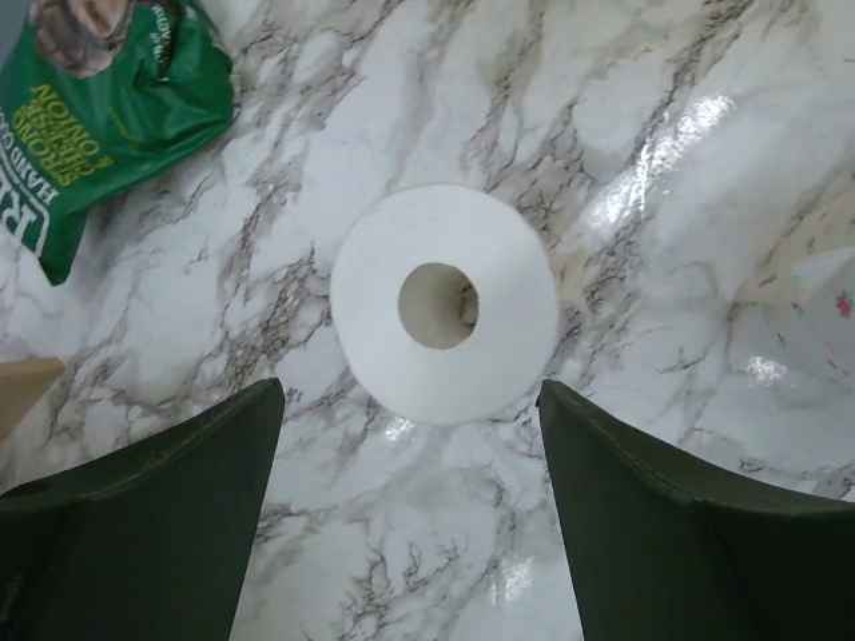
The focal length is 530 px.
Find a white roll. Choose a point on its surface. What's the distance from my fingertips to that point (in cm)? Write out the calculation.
Where the fingertips would meet: at (408, 393), depth ≈ 14.9 cm
White roll: at (461, 346), depth ≈ 23.3 cm
Ahead = object depth - fingertip depth = 23.3 - 14.9 = 8.4 cm
Right of the fingertips ≈ 2.0 cm
Down from the fingertips ≈ -1.0 cm
Distance = √(ahead² + right² + down²) = √(8.4² + 2.0² + (-1.0)²) = 8.7 cm
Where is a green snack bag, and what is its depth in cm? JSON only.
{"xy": [116, 86], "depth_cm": 36.3}
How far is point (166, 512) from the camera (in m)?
0.085
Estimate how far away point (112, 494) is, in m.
0.072
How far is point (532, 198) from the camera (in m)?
0.333
